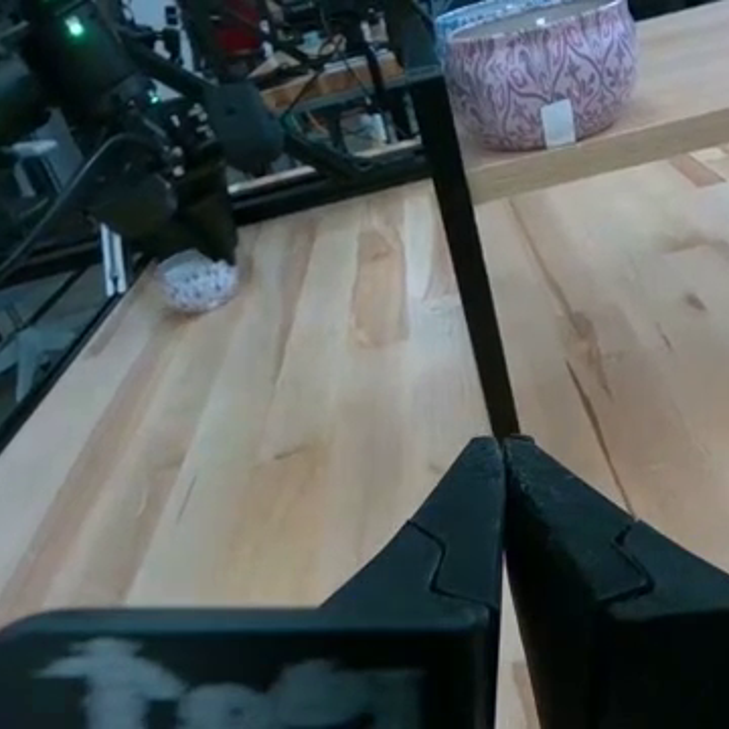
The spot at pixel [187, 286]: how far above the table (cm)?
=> 2.2
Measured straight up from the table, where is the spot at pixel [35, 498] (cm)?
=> 0.0
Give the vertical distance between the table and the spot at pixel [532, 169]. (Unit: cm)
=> 14.3
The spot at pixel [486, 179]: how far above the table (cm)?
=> 14.4
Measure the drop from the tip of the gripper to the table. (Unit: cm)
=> 13.6
